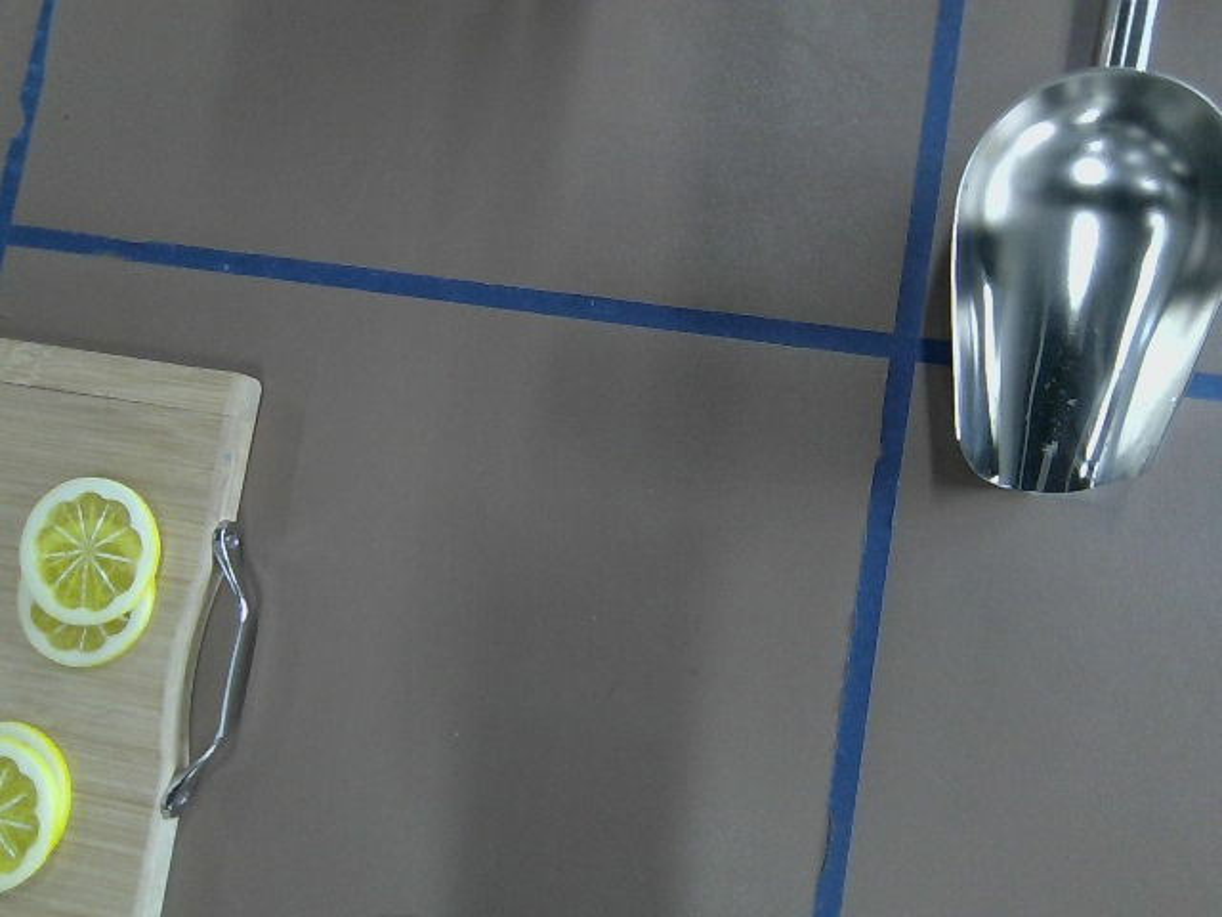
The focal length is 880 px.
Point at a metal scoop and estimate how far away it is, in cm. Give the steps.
Location: (1089, 214)
Edges: (1087, 69), (1087, 488)
Span in pixels = 488 - 69 = 419 px
Actual span ≈ 14.3 cm
Distance from the camera = focal length * actual span / span in pixels = 880 * 14.3 / 419 = 30.0 cm
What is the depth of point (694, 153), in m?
0.36
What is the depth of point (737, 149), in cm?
35.6
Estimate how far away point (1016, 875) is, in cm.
31.9
